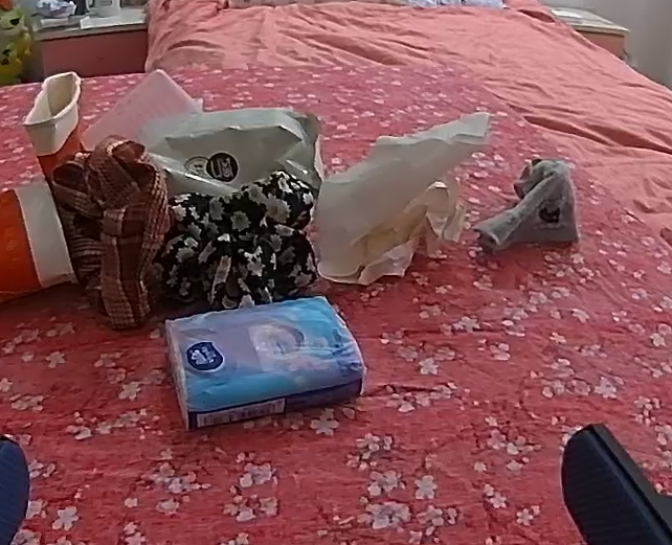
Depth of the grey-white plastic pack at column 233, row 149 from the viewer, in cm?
Around 34.9 cm.
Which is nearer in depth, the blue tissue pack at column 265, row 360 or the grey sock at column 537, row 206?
It's the blue tissue pack.
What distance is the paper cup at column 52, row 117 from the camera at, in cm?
About 32.3 cm.
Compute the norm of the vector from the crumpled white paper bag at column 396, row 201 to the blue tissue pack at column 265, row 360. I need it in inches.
Straight line: 4.4 in.
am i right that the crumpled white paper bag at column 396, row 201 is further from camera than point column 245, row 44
nope
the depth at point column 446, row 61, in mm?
I'd say 1697 mm.
